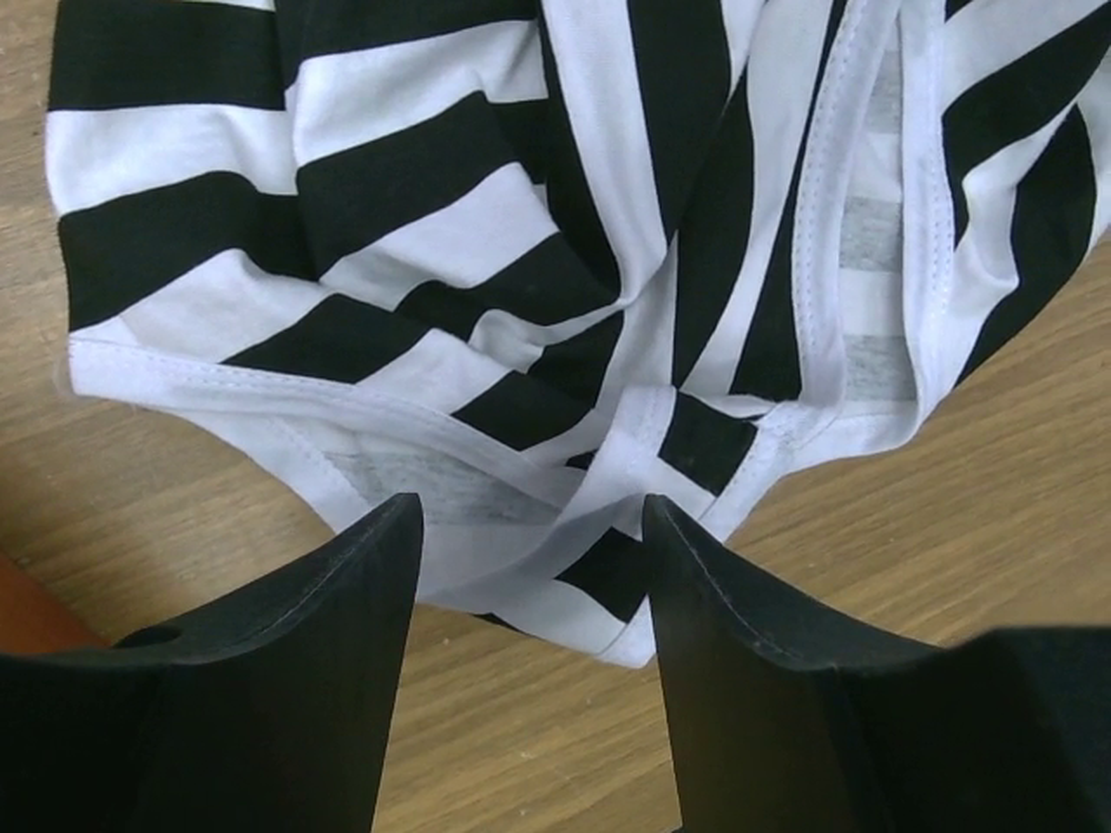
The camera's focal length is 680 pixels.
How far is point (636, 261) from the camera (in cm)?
14.9
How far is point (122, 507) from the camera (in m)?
0.165
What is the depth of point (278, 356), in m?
0.144
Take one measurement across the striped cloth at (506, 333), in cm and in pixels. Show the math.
Actual span ≈ 23.8 cm
Edges: (72, 333), (1016, 333)
Apparent span = 1016 - 72 = 944 px
